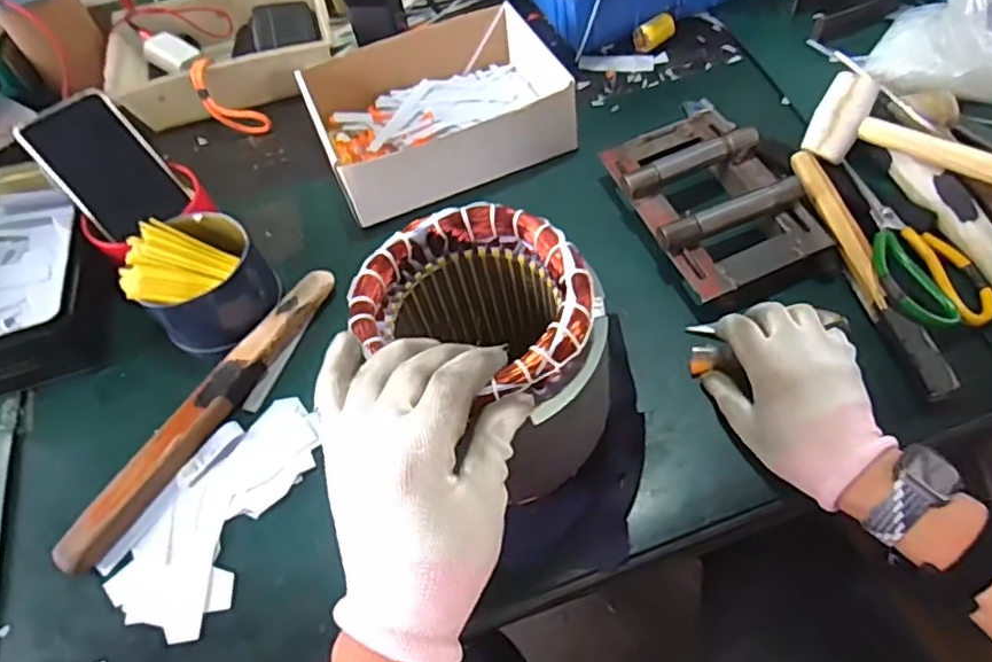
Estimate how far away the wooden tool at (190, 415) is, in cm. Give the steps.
Edge pixels: (332, 273), (61, 571)
Physical span across the view ≈ 31.8 cm
Span in pixels = √((332 - 61)² + (571 - 273)²) = 403 px
Focal length ≈ 650 px
Distance from the camera = focal length · physical span / span in pixels = 650 · 31.8 / 403 = 51.3 cm
